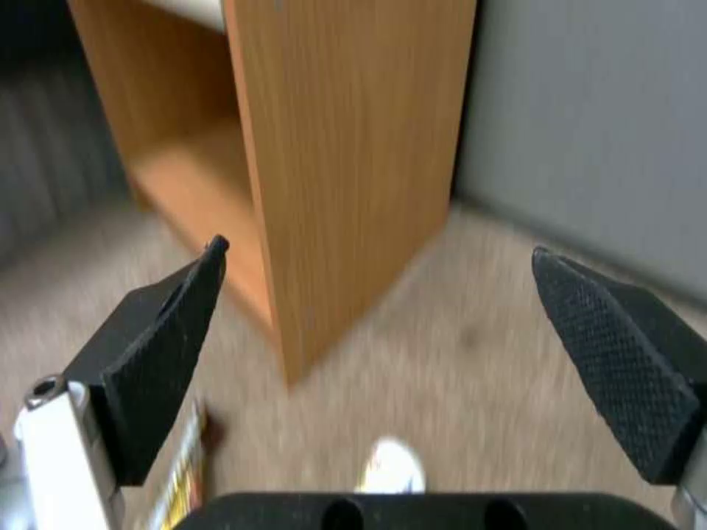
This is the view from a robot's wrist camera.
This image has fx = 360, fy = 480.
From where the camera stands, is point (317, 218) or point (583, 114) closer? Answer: point (317, 218)
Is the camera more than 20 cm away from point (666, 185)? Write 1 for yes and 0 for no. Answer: 1
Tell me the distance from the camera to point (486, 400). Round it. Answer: approx. 33 cm
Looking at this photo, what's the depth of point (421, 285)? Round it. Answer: approx. 41 cm
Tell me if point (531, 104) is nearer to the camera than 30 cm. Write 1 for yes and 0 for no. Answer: 0
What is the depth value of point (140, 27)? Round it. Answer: approx. 48 cm
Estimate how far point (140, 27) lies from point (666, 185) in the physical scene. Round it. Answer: approx. 67 cm
